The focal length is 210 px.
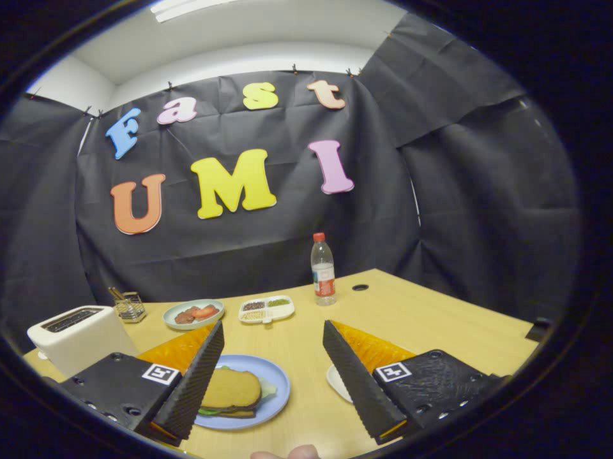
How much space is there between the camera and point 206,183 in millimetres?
850

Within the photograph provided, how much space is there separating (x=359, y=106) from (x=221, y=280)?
1343 mm

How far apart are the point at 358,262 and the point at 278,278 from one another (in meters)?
0.410

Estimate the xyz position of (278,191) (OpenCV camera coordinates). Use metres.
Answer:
(-0.128, -0.202, 0.931)

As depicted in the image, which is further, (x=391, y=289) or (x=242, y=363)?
(x=391, y=289)

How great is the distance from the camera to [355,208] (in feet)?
3.312

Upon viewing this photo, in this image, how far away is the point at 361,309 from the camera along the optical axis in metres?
0.490

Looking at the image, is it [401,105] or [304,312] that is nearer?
[304,312]

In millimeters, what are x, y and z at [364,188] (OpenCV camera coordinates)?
(303, -242, 1017)

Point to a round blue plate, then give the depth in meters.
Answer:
(273, 377), 0.232 meters

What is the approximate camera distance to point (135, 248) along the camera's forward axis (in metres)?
0.718

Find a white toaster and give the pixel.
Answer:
[78, 335]

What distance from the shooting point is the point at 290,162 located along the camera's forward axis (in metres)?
0.949

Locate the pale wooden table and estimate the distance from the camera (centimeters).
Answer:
(426,318), 35.9 centimeters

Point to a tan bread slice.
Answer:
(229, 389)

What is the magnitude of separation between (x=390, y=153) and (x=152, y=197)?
4.149ft

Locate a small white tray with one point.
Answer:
(339, 380)

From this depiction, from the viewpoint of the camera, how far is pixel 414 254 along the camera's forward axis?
3.361ft

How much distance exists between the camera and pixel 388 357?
0.275 feet

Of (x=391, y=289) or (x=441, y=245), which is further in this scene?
(x=441, y=245)

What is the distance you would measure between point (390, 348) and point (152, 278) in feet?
3.333

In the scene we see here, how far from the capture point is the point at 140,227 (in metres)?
0.739
